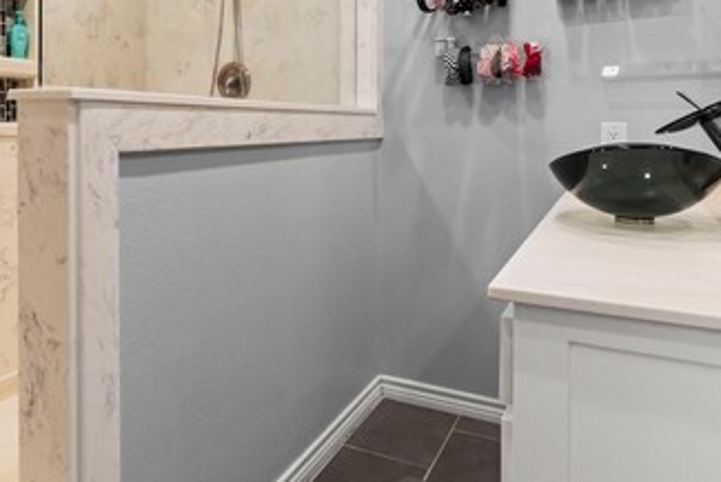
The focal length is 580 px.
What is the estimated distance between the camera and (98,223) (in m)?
1.03

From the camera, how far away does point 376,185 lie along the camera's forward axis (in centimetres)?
253

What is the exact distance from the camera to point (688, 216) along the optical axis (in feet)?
5.67

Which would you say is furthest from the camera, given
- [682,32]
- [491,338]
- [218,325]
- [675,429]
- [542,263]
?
[491,338]

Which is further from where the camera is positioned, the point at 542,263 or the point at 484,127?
the point at 484,127

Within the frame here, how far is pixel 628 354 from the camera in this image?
0.95 metres

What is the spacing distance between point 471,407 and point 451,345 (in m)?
0.25

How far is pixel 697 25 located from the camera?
2.14 meters

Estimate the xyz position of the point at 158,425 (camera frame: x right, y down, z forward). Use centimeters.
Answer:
(-46, 40, 131)

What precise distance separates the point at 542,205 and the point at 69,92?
189 cm

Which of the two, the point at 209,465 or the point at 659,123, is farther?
the point at 659,123

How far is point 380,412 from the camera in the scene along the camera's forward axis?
259 centimetres

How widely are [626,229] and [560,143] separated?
91 centimetres

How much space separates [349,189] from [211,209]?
909 mm

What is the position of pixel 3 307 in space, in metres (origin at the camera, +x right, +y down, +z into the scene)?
(-1.58, 0.30, 2.42)

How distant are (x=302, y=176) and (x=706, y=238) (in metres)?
1.05

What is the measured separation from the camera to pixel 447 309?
2594mm

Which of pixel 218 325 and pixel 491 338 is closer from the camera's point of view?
pixel 218 325

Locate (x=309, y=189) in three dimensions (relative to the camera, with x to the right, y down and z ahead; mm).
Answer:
(-179, -174, 1926)

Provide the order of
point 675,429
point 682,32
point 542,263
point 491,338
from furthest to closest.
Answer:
point 491,338 > point 682,32 > point 542,263 > point 675,429

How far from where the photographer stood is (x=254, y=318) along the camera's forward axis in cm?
167

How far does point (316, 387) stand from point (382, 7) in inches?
60.6

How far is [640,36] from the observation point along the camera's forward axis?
7.20ft
